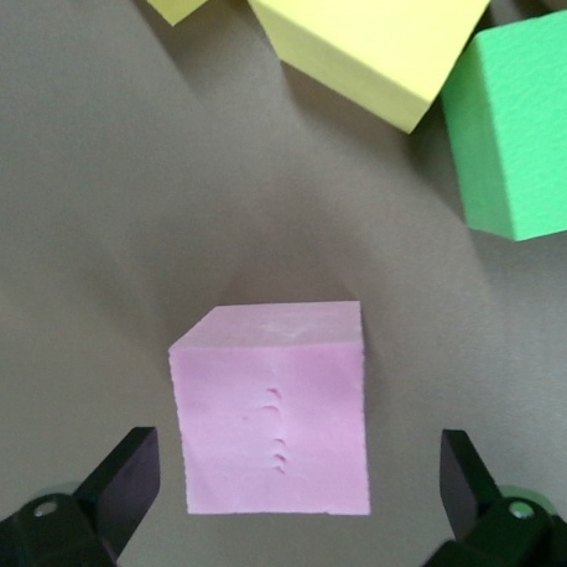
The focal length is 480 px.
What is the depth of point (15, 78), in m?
0.20
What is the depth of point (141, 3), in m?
0.19
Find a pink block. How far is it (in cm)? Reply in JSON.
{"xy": [274, 407], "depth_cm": 15.5}
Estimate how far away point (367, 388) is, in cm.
21.6
